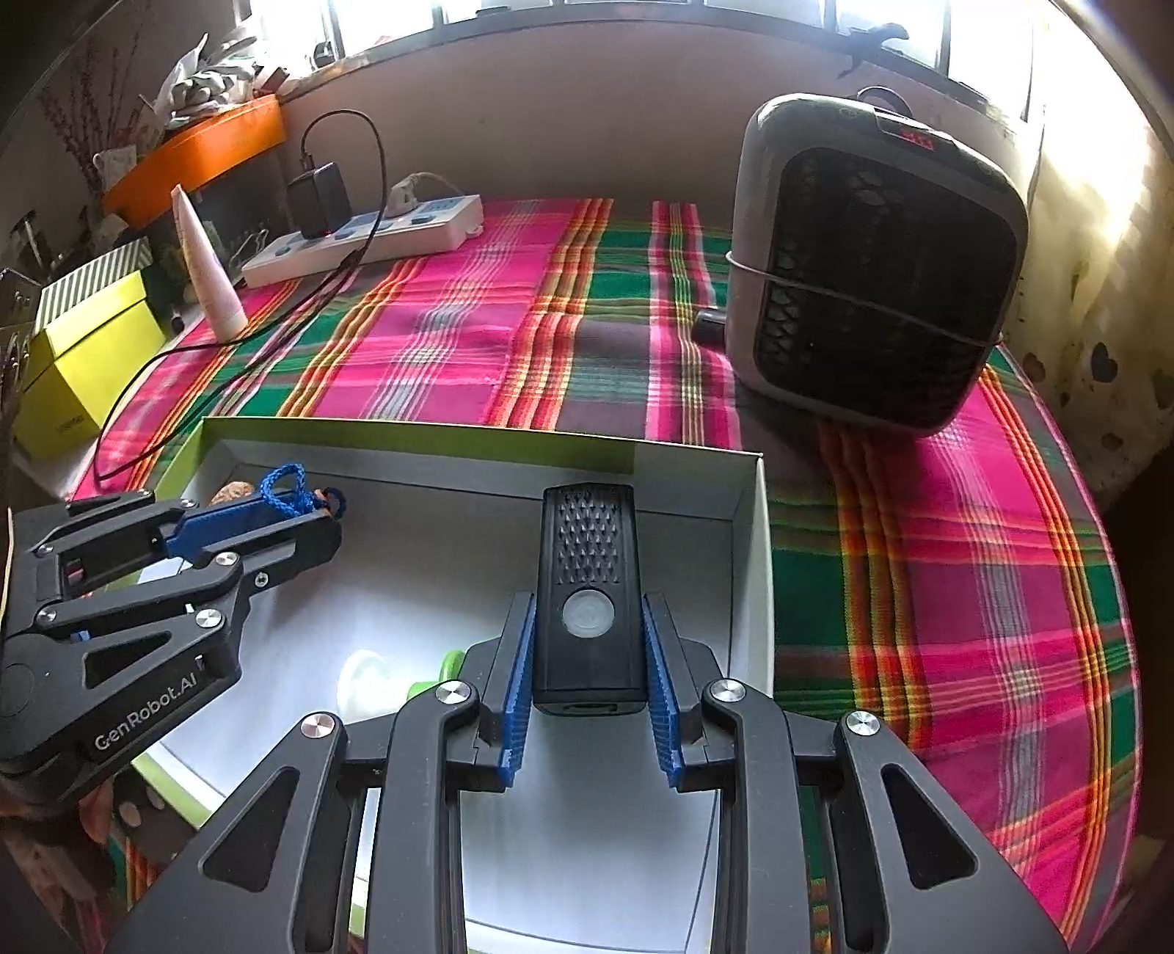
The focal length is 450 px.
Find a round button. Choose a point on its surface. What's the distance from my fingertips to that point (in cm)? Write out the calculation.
Where the fingertips would meet: at (586, 616), depth ≈ 12.9 cm
Round button: at (588, 614), depth ≈ 10.8 cm
Forward = object depth - fingertip depth = 10.8 - 12.9 = -2.1 cm
Right of the fingertips ≈ 0.0 cm
Down from the fingertips ≈ -0.6 cm
Straight-line distance = √(forward² + right² + down²) = √((-2.1)² + 0.0² + (-0.6)²) = 2.2 cm
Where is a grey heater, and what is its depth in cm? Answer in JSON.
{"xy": [878, 249], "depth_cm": 11.0}
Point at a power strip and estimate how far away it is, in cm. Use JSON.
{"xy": [434, 227], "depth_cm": 28.7}
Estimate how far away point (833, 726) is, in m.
0.068
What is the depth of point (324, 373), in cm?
21.9
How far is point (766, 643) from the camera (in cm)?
9.3
